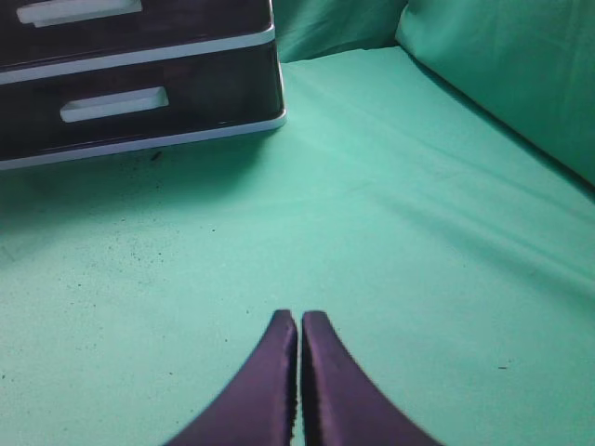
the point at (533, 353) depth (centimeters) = 27.0
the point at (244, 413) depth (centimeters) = 7.1
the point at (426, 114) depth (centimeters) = 45.0
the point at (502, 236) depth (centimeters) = 33.5
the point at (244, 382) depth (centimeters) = 8.2
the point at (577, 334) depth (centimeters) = 27.5
